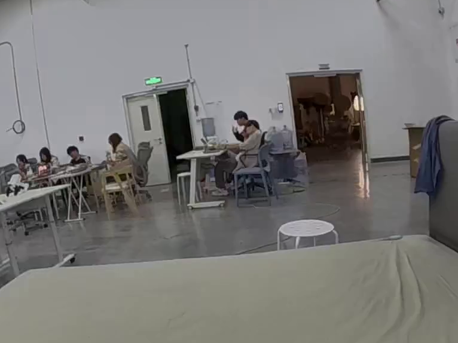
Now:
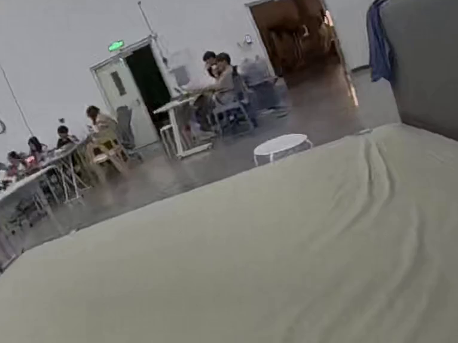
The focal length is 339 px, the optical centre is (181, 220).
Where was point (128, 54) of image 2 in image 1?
[162, 92]
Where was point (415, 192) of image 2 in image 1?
[443, 316]
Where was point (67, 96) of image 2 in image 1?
[92, 116]
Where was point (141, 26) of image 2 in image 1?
[182, 69]
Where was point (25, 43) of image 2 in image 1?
[67, 53]
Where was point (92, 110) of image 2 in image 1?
[115, 138]
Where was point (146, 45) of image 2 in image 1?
[182, 89]
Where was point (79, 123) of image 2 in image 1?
[99, 147]
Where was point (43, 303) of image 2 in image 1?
[51, 340]
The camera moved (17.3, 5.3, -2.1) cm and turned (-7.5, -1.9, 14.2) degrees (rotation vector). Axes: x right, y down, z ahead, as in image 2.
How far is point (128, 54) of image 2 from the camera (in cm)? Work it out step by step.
In image 1: (162, 92)
Lens distortion: too large to triangulate
Depth by eye: about 649.6 cm
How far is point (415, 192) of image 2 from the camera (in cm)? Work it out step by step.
In image 1: (443, 316)
Lens distortion: too large to triangulate
Depth by eye: about 74.1 cm
